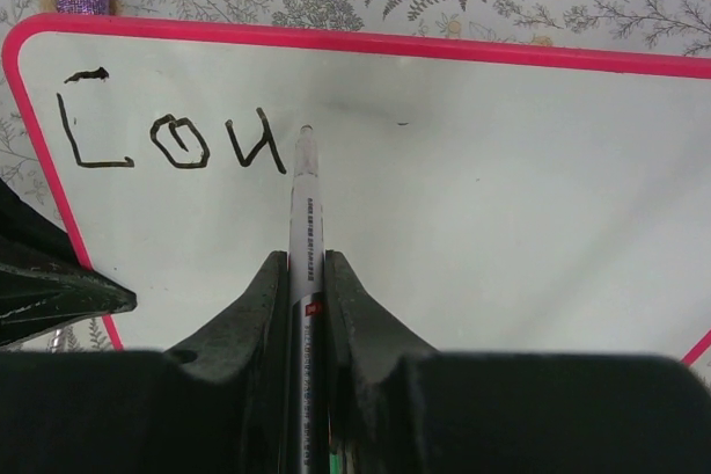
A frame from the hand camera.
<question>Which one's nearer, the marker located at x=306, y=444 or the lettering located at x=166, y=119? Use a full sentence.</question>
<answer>Depth-wise, of the marker located at x=306, y=444 and the lettering located at x=166, y=119, the nearer is the marker.</answer>
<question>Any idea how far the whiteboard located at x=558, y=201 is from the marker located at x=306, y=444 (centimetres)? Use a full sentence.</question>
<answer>The whiteboard located at x=558, y=201 and the marker located at x=306, y=444 are 17.5 cm apart.</answer>
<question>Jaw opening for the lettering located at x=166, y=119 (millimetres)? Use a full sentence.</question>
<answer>Width-wise, the lettering located at x=166, y=119 comes in at 27 mm.</answer>
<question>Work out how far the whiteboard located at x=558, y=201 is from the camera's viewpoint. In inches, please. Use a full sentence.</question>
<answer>The whiteboard located at x=558, y=201 lies at roughly 8.6 in from the camera.</answer>
